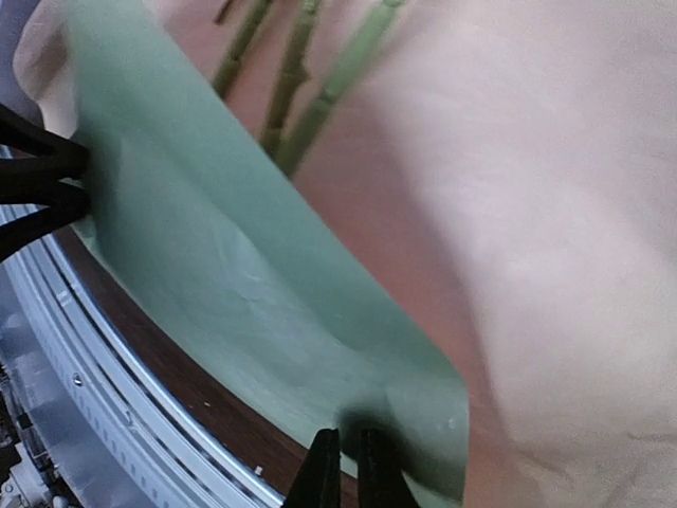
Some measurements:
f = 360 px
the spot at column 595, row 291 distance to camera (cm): 6.0
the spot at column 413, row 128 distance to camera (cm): 7.2
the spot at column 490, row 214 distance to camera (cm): 6.8
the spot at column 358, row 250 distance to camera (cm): 8.3
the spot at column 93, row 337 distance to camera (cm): 16.5
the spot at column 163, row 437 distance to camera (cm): 14.9
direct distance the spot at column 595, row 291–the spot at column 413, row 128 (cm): 5.1
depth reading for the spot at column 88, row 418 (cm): 20.1
